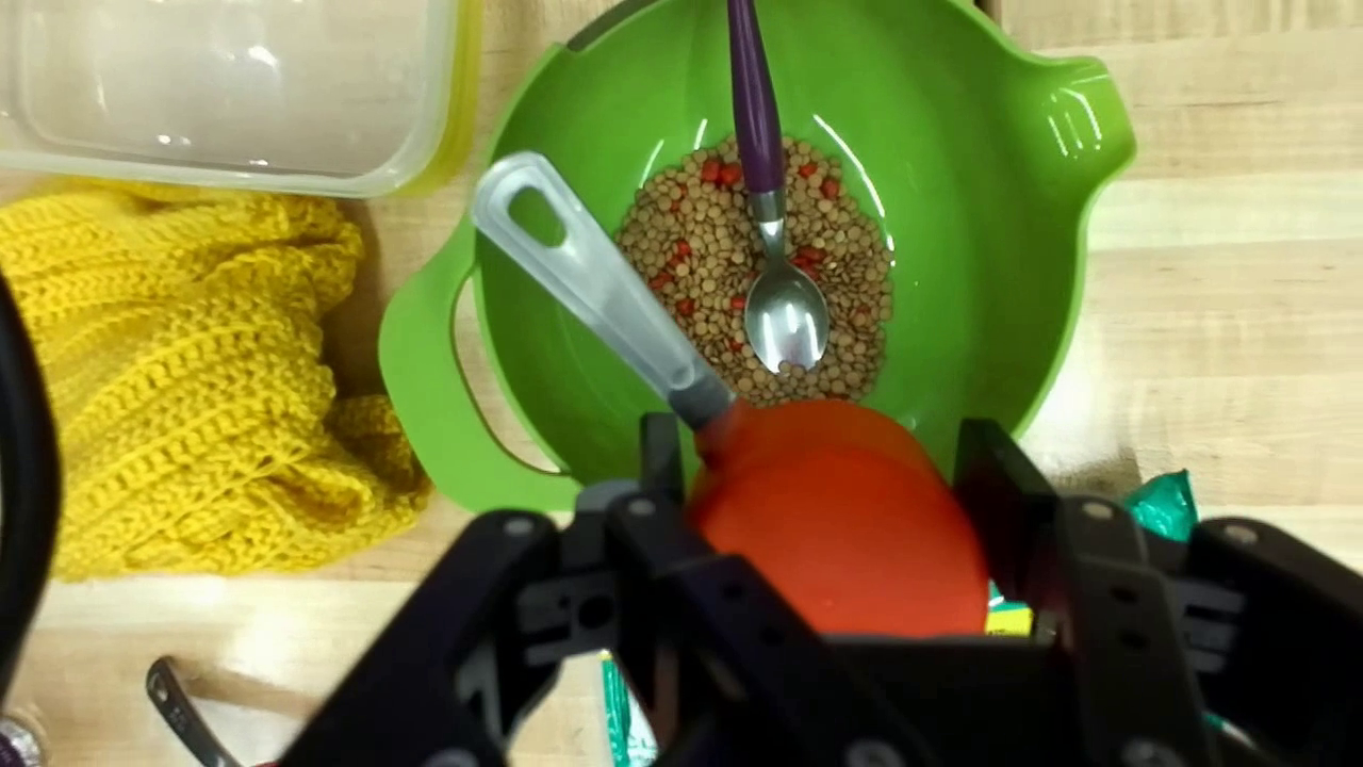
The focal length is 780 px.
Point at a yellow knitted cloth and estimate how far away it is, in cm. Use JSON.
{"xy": [203, 395], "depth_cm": 28.0}
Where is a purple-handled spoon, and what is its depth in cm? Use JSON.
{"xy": [756, 107], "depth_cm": 25.2}
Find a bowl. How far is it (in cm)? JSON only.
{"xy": [980, 214], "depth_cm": 27.8}
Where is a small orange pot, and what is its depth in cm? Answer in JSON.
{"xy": [841, 533], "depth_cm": 13.9}
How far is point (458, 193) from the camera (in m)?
0.34
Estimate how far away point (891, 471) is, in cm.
14.4
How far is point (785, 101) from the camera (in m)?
0.30
